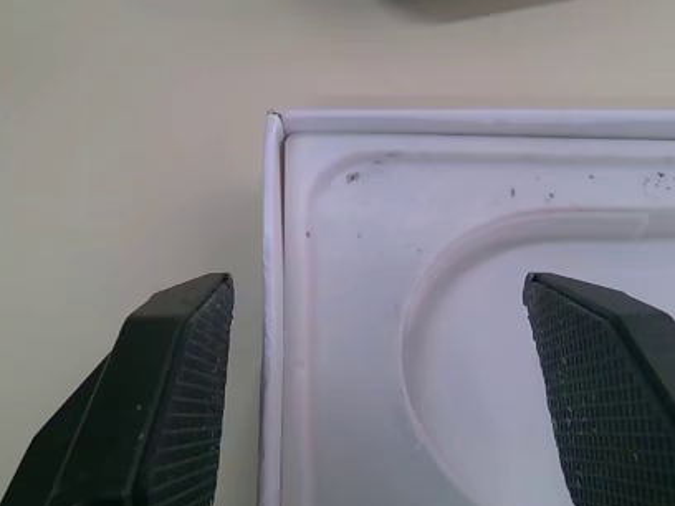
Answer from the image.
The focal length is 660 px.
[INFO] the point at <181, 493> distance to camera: 2.7 in.
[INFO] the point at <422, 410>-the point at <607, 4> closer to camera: The point at <422, 410>.
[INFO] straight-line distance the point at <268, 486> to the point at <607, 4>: 5.5 in.
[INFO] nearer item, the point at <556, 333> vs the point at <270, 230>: The point at <556, 333>.
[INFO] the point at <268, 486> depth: 4.2 in.
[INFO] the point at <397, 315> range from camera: 4.9 in.
